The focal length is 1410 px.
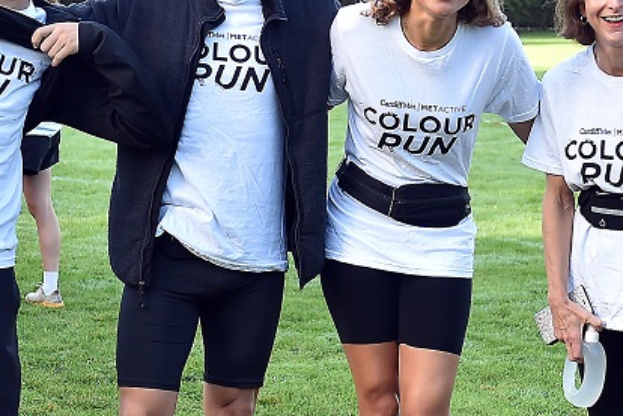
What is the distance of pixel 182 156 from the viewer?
4.07 m

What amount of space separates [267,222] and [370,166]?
360 mm

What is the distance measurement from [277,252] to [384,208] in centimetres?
34

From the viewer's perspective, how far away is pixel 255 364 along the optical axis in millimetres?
4201

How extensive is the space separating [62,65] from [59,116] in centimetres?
16

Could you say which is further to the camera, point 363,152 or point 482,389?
point 482,389

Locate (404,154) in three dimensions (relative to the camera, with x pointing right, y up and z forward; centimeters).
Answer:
(27, 16, 414)

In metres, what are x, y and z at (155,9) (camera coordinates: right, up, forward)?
(-0.45, 0.57, 4.11)

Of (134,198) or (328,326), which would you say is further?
(328,326)

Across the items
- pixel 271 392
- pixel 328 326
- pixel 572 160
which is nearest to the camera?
pixel 572 160

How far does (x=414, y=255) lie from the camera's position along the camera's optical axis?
4135 mm

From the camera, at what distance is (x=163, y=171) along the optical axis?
4.05 m

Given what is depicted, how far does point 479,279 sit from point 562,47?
29.2m

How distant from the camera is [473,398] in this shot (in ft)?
23.0

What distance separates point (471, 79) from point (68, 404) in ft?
11.3

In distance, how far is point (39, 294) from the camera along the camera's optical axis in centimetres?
913

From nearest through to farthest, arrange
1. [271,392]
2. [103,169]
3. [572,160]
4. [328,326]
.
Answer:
[572,160] < [271,392] < [328,326] < [103,169]

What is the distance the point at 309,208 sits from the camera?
413cm

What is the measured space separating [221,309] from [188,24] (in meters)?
0.83

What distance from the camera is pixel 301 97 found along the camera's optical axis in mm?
4125

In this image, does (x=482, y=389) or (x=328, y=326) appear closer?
(x=482, y=389)

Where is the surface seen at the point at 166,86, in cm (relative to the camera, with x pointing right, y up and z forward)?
(-41, 34, 402)

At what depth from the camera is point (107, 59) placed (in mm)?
3848
